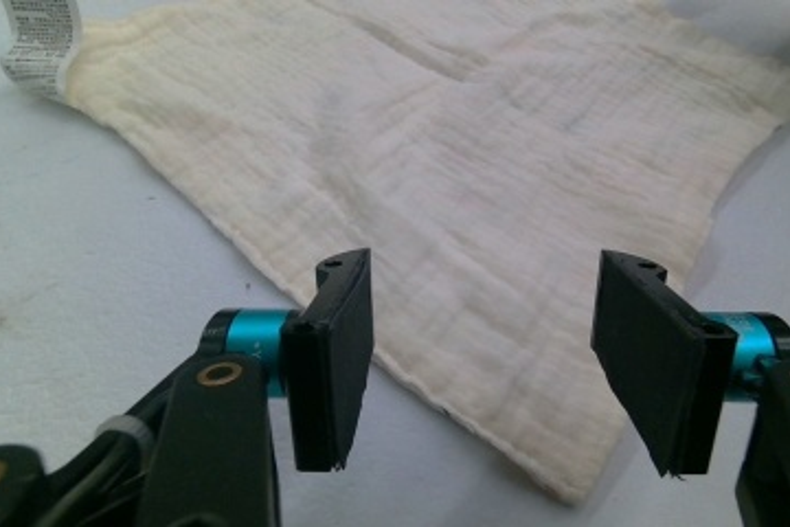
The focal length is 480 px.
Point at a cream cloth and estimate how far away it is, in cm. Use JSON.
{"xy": [486, 137], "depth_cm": 21.8}
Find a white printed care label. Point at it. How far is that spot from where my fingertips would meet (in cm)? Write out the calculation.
Where the fingertips would meet: pixel (479, 295), depth ≈ 11.4 cm
White printed care label: pixel (53, 45), depth ≈ 20.2 cm
Forward = object depth − fingertip depth = 20.2 − 11.4 = 8.8 cm
Right of the fingertips ≈ -17.4 cm
Down from the fingertips ≈ -10.1 cm
Straight-line distance = √(forward² + right² + down²) = √(8.8² + (-17.4)² + (-10.1)²) = 22.0 cm
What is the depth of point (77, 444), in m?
0.13
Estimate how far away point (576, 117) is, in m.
0.23
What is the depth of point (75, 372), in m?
0.14
